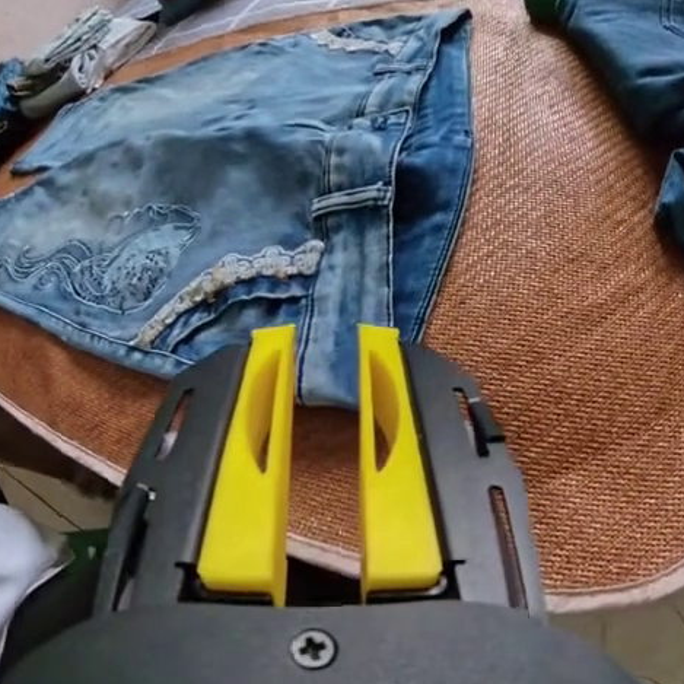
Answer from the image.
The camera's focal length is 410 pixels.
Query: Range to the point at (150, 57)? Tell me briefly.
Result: Relative to the camera, the point at (150, 57) sits at a depth of 34 inches.
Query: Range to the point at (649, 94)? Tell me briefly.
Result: Relative to the camera, the point at (649, 94) sits at a depth of 11 inches.
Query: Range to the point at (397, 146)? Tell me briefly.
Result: Relative to the camera, the point at (397, 146) sits at a depth of 16 inches.
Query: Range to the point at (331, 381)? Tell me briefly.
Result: Relative to the camera, the point at (331, 381) sits at a depth of 12 inches.
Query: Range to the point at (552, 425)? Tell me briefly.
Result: Relative to the camera, the point at (552, 425) sits at a depth of 11 inches.
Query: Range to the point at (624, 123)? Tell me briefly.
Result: Relative to the camera, the point at (624, 123) sits at a depth of 14 inches.
